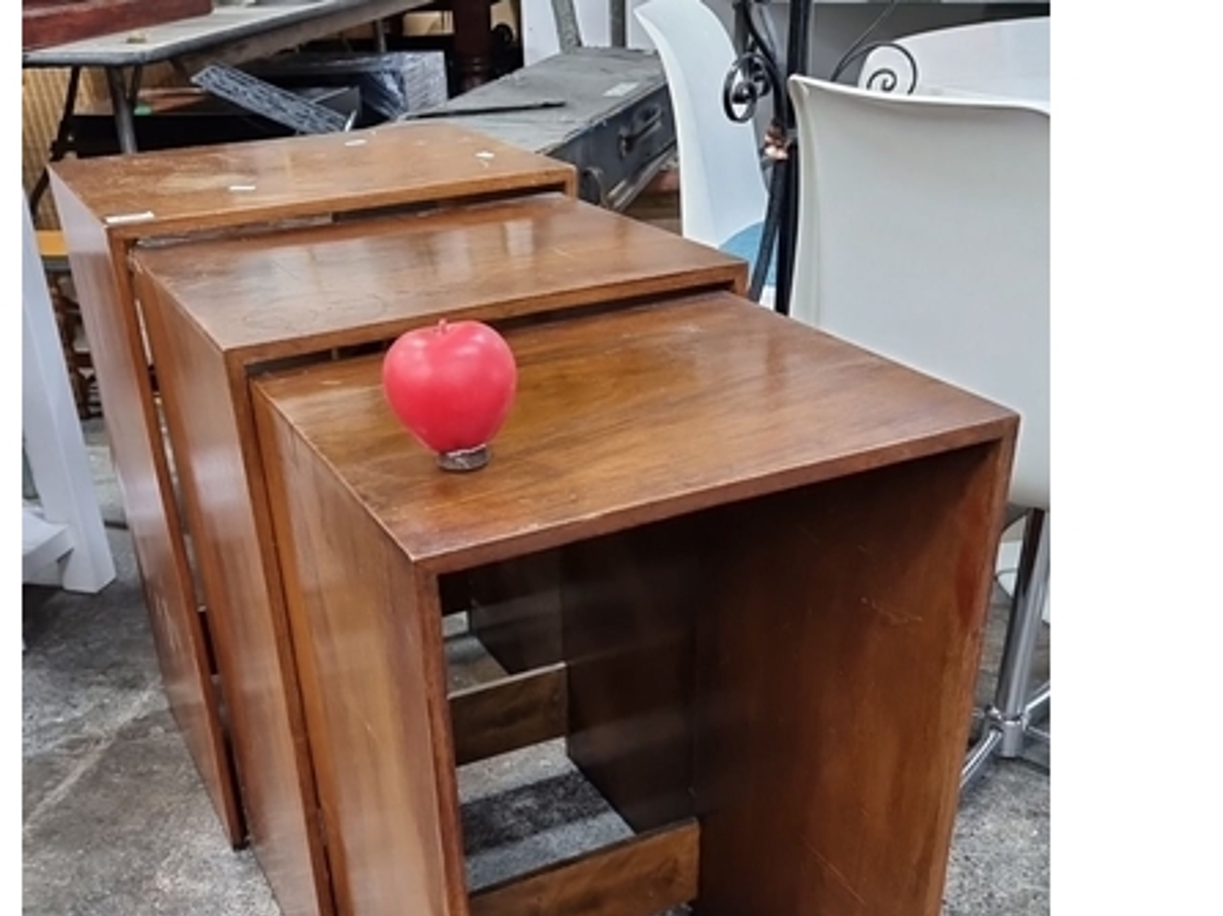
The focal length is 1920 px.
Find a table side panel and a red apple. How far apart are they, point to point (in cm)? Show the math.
Table side panel: at (396, 837), depth ≈ 116.4 cm
Red apple: at (451, 388), depth ≈ 101.4 cm
Difference in the image plane ≈ 25.3 cm
Depth difference = 116.4 - 101.4 = 15.0 cm
Distance = √(difference in the image plane² + depth difference²) = √(25.3² + 15.0²) = 29.4 cm
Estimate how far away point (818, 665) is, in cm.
130.1
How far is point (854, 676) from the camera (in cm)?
126.0
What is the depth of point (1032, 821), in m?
1.667
